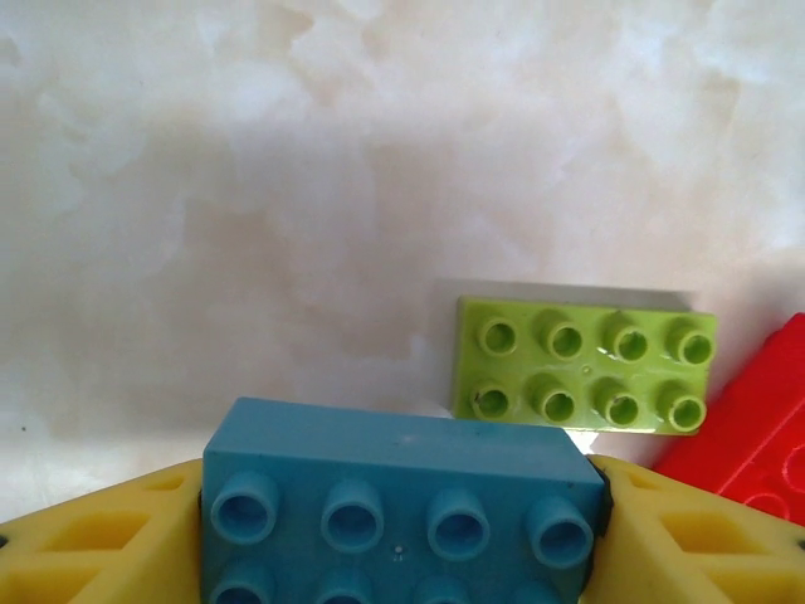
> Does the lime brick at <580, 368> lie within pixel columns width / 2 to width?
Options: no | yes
yes
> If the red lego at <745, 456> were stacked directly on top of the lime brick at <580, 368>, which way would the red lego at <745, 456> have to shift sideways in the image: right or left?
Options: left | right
left
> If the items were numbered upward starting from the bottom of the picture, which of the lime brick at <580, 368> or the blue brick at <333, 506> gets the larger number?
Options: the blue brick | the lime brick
the lime brick
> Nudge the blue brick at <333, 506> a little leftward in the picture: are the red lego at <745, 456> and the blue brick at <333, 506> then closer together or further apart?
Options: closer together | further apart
further apart
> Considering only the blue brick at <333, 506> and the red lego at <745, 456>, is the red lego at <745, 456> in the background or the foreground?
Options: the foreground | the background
the background
